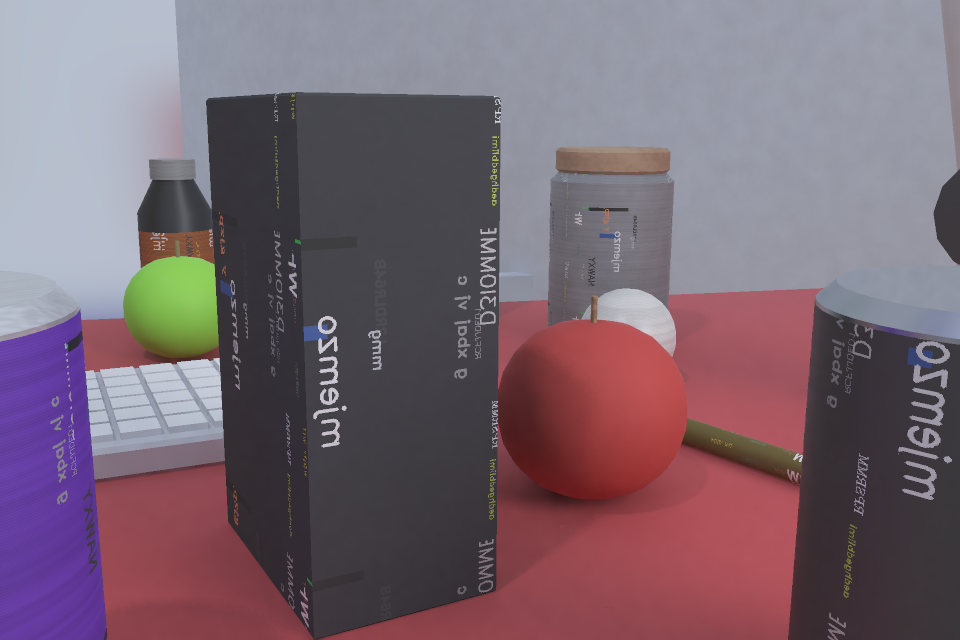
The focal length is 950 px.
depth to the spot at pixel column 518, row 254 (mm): 3607
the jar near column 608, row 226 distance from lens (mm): 570
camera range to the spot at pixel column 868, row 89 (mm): 2638
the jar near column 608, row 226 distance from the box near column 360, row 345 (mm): 337
